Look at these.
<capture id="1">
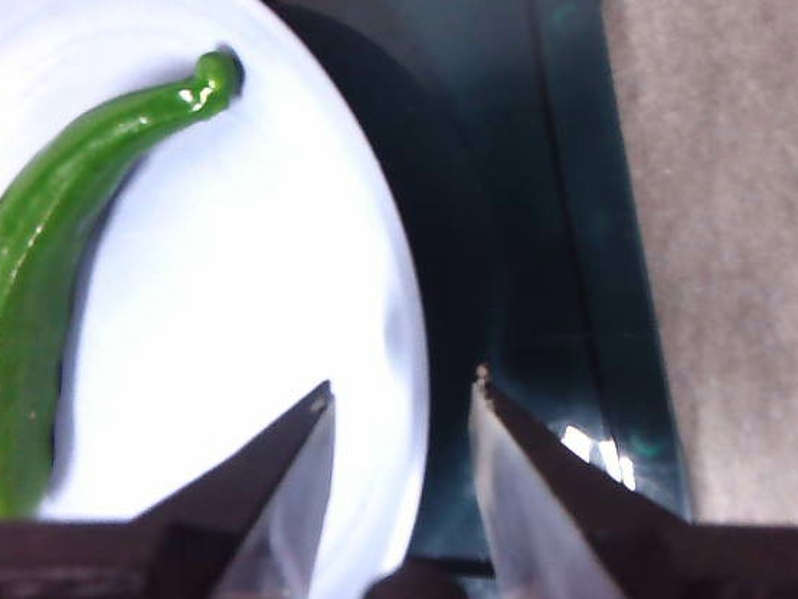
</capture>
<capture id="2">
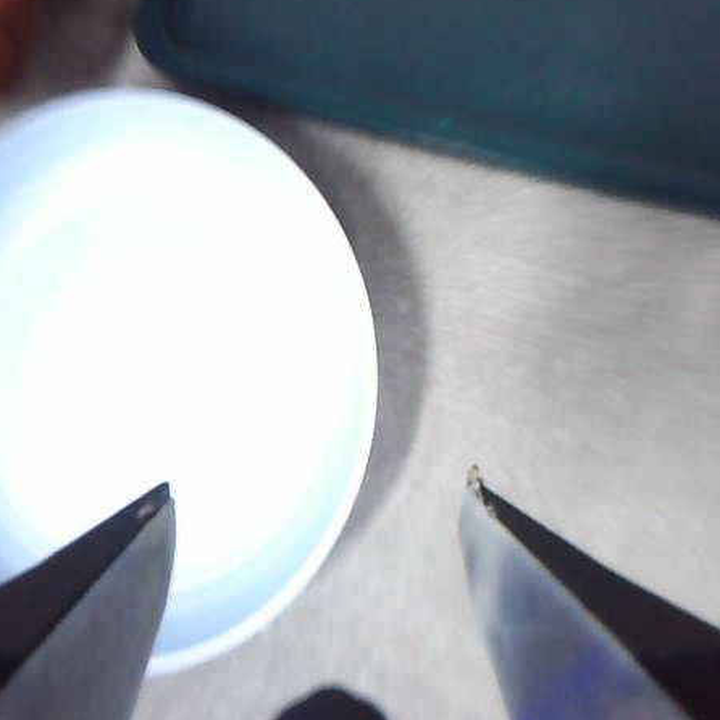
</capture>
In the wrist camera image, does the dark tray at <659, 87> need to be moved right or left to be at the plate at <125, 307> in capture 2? left
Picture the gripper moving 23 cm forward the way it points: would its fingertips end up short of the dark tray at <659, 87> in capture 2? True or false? False
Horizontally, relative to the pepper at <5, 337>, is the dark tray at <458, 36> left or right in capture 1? right
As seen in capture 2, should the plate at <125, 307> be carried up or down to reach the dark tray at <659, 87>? up
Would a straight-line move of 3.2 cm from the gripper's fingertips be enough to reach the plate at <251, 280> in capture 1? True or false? False
